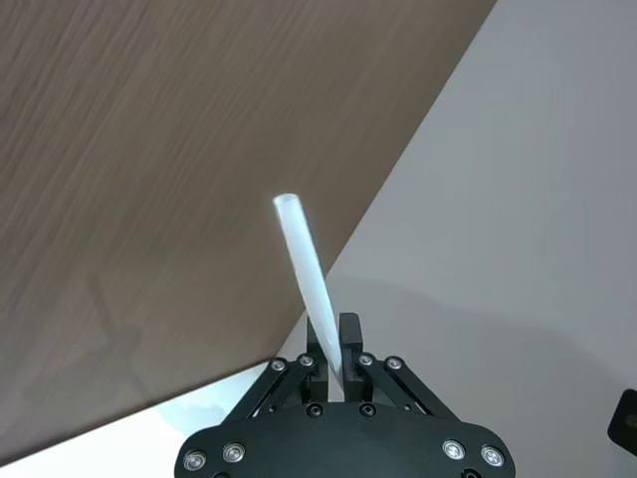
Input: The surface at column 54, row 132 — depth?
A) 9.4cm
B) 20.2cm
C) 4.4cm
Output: B
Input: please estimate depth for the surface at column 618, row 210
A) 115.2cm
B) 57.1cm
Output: B
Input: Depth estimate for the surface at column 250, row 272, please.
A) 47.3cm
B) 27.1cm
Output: A
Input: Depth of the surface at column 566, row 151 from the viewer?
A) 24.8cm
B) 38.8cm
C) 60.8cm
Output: C
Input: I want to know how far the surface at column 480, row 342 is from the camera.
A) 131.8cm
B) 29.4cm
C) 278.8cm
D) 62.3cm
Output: D
